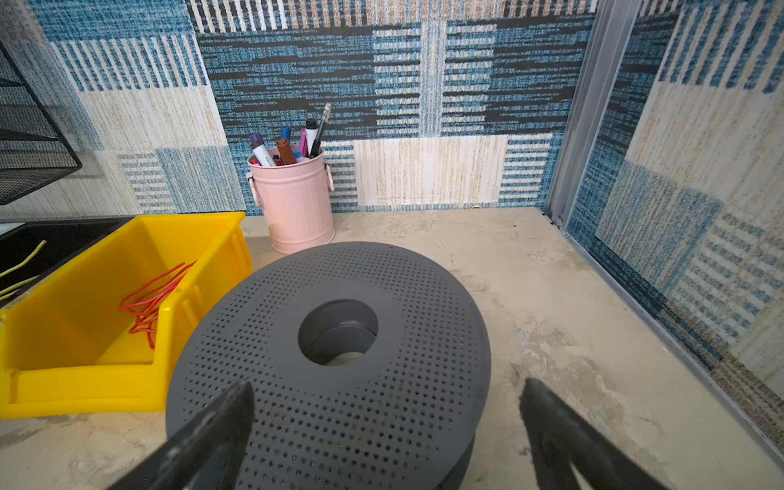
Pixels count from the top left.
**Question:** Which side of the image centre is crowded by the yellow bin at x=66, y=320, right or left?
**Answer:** Left.

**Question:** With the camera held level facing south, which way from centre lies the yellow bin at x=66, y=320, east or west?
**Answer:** East.

